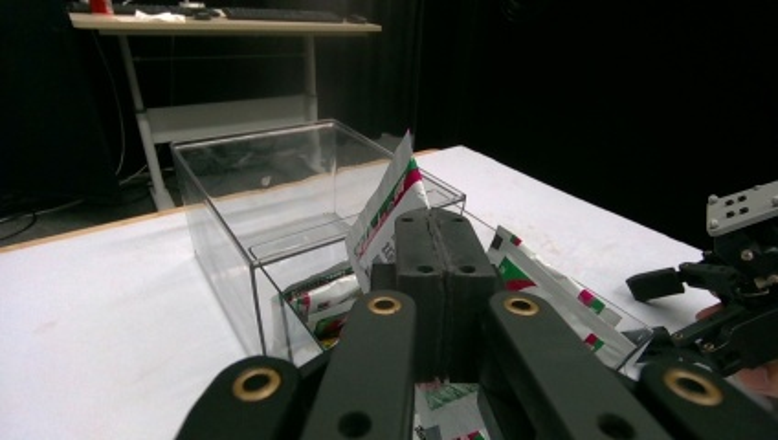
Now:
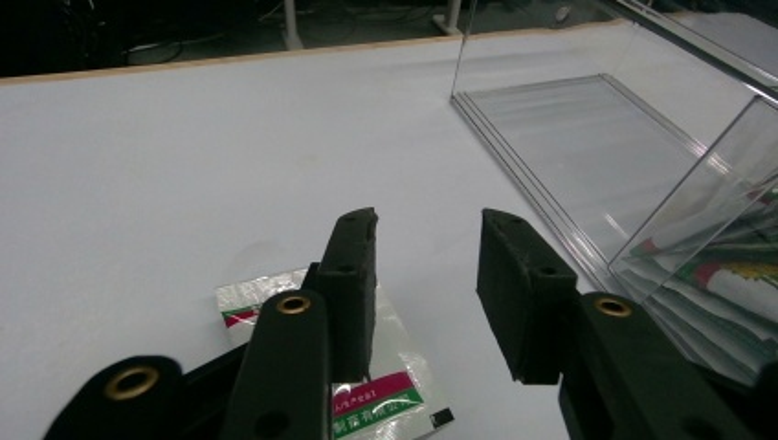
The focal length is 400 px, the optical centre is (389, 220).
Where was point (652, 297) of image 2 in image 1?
hidden
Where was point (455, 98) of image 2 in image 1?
[197, 251]
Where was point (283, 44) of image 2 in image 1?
[152, 202]
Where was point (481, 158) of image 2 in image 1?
[206, 296]
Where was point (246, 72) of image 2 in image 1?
[14, 259]
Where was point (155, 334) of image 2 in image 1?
out of view
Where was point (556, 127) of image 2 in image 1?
hidden
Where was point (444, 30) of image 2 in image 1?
[308, 167]
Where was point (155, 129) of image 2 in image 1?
out of view
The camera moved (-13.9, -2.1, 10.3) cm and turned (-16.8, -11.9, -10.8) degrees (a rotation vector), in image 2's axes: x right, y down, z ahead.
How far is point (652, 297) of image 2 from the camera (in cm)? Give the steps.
Same point in image 1: hidden, so can't triangulate
Depth by eye ≈ 17.7 cm
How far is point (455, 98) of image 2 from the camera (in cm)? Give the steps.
Same point in image 1: (197, 251)
Lens distortion: small
Corrected for the turn = (197, 251) rotated by (16.8, 11.9, 10.8) degrees = (296, 107)
Disparity in x = 296 - 455 = -159 px
Pixels from centre = 296 - 389 = -93 px
Depth = (focal length * move right - pixels from centre * move ahead) / disparity = (400 * (-13.9) - (-93) * 10.3) / (-159) = (-5560 - (-957.9)) / (-159) = -4602.1 / (-159) = 28.9 cm
